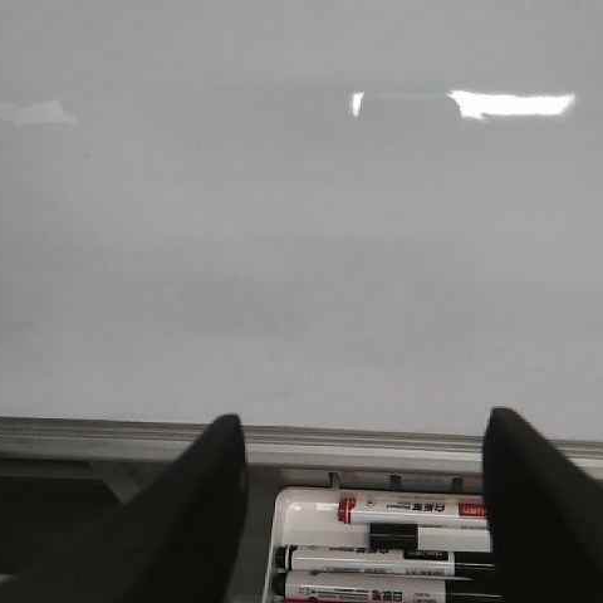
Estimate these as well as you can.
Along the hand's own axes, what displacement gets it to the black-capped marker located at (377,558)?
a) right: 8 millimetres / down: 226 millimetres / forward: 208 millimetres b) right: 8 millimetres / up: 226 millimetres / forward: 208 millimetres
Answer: a
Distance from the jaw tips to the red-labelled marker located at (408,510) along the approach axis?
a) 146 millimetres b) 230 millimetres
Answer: b
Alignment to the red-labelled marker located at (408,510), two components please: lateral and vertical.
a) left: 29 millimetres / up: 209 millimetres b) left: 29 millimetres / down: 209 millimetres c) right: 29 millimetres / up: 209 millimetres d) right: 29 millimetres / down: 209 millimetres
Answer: d
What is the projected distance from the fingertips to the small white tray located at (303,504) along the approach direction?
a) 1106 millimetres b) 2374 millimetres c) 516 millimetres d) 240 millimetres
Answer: d
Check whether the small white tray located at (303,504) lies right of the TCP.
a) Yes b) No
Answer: b
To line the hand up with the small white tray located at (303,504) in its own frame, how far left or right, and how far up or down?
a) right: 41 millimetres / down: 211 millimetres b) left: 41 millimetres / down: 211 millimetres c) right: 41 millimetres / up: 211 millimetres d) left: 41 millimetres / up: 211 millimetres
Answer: b
